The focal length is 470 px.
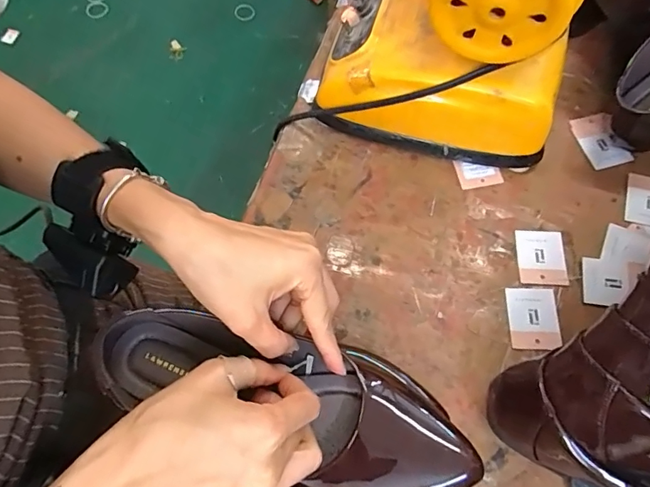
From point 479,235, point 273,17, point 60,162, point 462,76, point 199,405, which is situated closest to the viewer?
point 199,405

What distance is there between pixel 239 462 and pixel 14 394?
0.148 m

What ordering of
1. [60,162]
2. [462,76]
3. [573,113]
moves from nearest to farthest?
[60,162] < [462,76] < [573,113]

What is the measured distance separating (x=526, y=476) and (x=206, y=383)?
0.786ft

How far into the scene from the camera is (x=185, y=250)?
27.5cm

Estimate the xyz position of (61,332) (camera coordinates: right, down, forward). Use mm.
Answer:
(-196, 66, 349)

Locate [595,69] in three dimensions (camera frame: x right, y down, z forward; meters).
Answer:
(0.270, -0.174, 0.468)

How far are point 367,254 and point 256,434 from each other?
20.1 cm

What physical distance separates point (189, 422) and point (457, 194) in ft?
0.972

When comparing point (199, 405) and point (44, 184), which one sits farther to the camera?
point (44, 184)

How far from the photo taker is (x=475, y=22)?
0.329 meters

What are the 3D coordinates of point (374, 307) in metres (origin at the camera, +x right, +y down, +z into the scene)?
(0.042, 0.054, 0.390)

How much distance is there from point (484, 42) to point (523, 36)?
27 mm

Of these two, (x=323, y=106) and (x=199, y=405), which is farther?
(x=323, y=106)

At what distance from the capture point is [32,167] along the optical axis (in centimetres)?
30.9

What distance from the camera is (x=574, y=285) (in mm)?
392

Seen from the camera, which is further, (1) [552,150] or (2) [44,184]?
(1) [552,150]

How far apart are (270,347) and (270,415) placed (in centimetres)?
5.2

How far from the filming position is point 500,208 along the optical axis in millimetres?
421

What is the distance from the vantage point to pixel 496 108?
37.9cm

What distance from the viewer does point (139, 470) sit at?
0.790 feet

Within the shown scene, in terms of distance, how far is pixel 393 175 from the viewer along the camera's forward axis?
1.439 ft

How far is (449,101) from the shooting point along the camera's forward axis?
38.0 cm
